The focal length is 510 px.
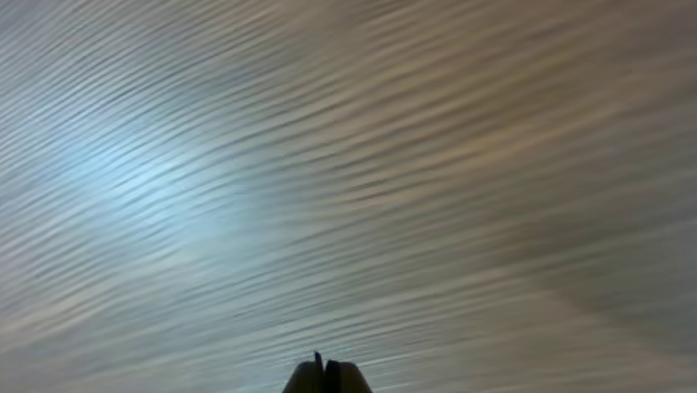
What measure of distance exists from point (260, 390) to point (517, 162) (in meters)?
0.111

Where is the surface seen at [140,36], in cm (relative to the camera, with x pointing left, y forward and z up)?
(6.4, 15.3, 4.9)

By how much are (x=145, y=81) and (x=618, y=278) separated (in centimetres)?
14.7

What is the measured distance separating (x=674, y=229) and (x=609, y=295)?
2.3 cm

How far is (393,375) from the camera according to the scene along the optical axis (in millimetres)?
154

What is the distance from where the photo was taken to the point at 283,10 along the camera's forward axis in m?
0.139

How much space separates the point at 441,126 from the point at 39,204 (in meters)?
0.145

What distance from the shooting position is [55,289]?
185 mm

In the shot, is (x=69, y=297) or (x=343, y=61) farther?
(x=69, y=297)

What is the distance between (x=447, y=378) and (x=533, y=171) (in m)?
0.065

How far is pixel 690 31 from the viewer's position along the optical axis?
0.378 ft

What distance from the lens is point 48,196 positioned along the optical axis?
176 mm

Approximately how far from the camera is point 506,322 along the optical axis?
141 mm

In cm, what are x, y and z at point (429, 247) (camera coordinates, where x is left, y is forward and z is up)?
(-2.2, 14.2, -1.4)

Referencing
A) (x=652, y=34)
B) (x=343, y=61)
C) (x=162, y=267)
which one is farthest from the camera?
(x=162, y=267)

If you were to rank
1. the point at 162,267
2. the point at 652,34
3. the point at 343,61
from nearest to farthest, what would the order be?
the point at 652,34
the point at 343,61
the point at 162,267

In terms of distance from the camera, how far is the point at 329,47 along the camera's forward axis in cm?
13.8

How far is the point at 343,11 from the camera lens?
13.5 cm

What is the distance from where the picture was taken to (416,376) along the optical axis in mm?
152

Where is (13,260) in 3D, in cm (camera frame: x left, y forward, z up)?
(12.9, 18.8, -2.5)

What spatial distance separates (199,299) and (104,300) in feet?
0.133

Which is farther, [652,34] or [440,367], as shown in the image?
[440,367]
